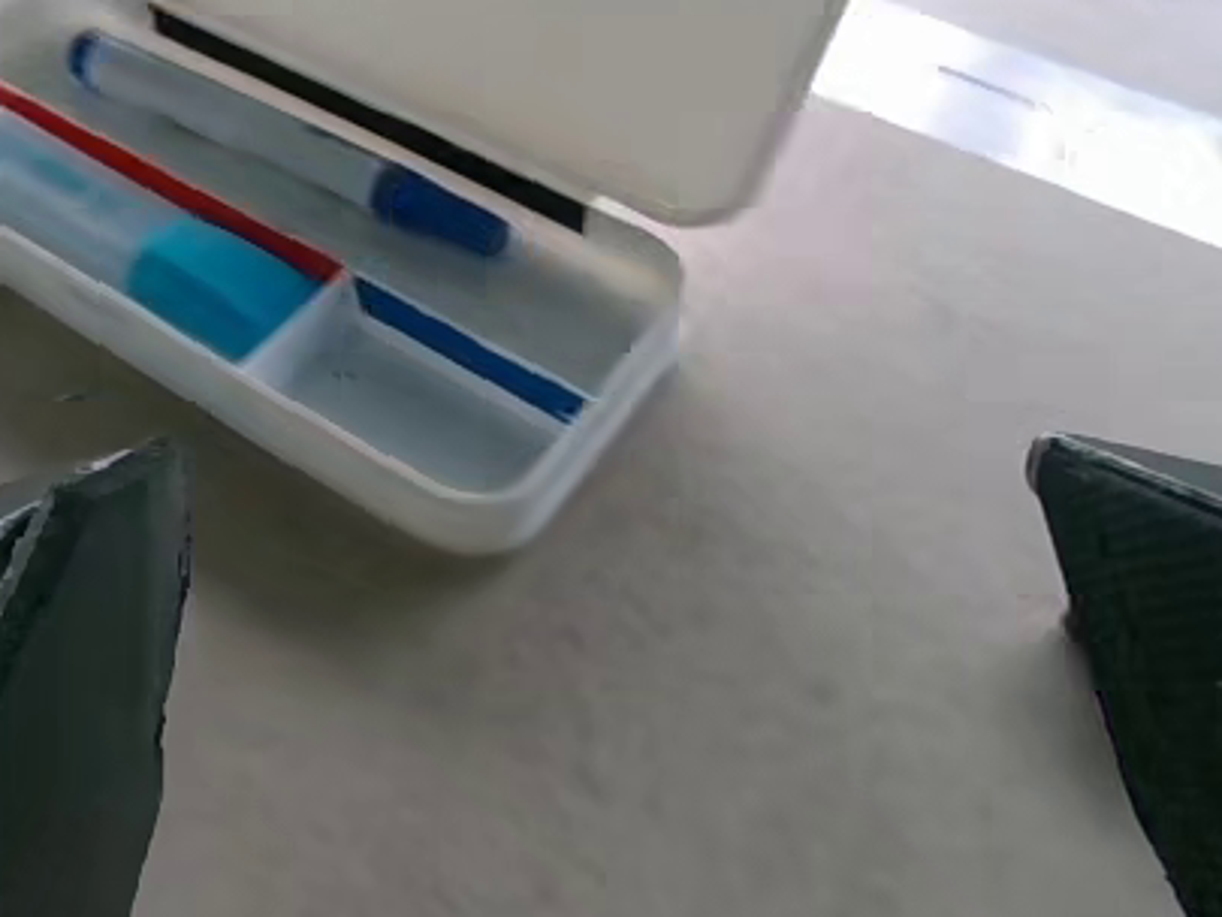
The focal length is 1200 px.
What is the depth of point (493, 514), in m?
0.21
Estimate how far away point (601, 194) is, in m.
0.26
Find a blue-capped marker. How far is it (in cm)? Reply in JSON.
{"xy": [107, 64], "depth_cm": 29.3}
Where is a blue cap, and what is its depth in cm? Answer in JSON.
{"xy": [408, 200], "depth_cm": 26.9}
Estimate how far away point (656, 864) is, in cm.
18.2
